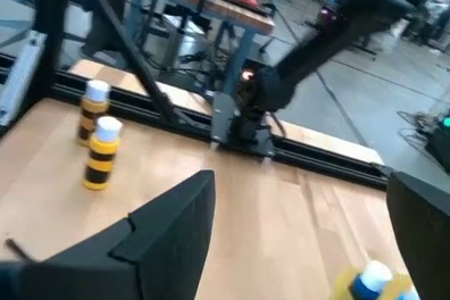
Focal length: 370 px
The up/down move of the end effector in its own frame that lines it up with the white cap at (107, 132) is 11.3 cm down.
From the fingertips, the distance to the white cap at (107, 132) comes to 40.4 cm.
